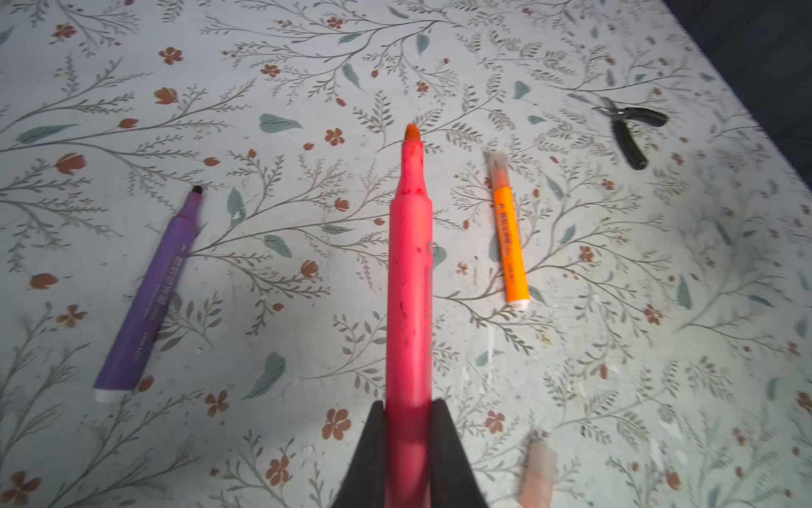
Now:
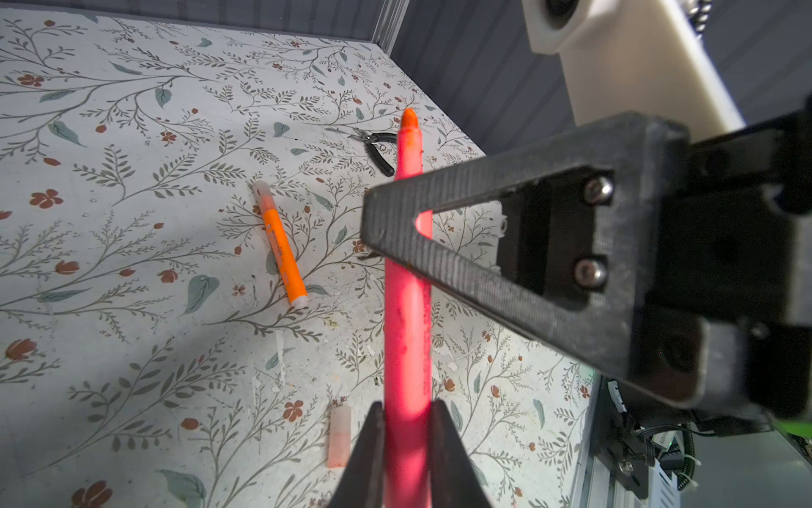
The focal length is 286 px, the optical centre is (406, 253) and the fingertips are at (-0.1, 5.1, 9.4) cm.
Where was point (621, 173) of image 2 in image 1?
out of view
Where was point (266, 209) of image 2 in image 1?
[500, 185]
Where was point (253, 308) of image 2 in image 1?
[471, 293]
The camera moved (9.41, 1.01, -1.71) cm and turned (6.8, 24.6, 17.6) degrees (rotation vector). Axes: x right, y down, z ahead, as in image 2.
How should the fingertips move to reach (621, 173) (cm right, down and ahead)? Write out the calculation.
Match in image 1: out of view, so can't triangulate
Depth ≈ 7.6 cm
Right of the camera = (x - centre x) × depth / focal length = (621 - 406) × 7.6 / 286 = 5.7 cm
Down from the camera = (y - centre y) × depth / focal length = (173 - 253) × 7.6 / 286 = -2.1 cm
Offset = (right, down, depth) - fingertips = (5.7, -2.1, 7.6) - (-0.1, 5.1, 9.4) = (5.8, -7.2, -1.8) cm
If I closed now, would that point be between the fingertips? no
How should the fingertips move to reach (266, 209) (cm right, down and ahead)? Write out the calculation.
Match in image 1: (500, 185)
Lens distortion: small
Corrected for the turn = (500, 185) rotated by (-6.8, -24.6, -17.6) degrees = (357, 216)
Parallax in x = 357 - 266 = 91 px
Pixels from centre = 357 - 406 = -49 px
Depth = (focal length × move right - pixels from centre × move ahead) / parallax = (286 × 9.41 - (-49) × (-1.71)) / 91 = (2691.26 - 83.79) / 91 = 2607.47 / 91 = 28.7 cm
Right of the camera ≈ -14.1 cm
Down from the camera ≈ -4.1 cm
Offset = (right, down, depth) - fingertips = (-14.1, -4.1, 28.7) - (-0.1, 5.1, 9.4) = (-14.0, -9.2, 19.3) cm
If I closed now, would that point be between the fingertips? no
